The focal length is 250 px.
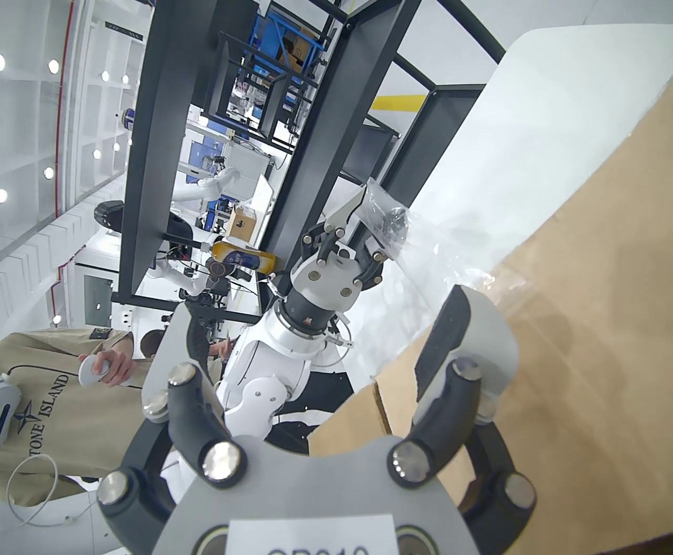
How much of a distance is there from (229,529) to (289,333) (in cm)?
25.1

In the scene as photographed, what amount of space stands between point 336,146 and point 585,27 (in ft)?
1.277

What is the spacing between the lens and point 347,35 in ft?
2.105

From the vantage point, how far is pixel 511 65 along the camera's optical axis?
334 millimetres

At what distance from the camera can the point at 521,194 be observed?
0.294m

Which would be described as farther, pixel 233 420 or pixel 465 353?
pixel 233 420

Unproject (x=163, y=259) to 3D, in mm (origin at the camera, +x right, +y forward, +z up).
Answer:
(-895, 1325, 42)

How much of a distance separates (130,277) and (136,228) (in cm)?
11.6

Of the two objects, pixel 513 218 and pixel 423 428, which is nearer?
pixel 423 428

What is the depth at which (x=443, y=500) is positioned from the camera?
0.052 meters

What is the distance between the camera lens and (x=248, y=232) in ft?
5.352

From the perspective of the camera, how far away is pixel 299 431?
83.8cm

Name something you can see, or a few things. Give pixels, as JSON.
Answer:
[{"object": "bag", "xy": [387, 209]}]

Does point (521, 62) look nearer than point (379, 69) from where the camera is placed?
Yes

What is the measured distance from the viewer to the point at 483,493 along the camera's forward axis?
2.51 inches

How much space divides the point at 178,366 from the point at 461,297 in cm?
9.8

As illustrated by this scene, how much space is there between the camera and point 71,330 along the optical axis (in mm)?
687

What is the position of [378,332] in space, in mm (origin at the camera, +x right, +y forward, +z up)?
(81, 451, -115)
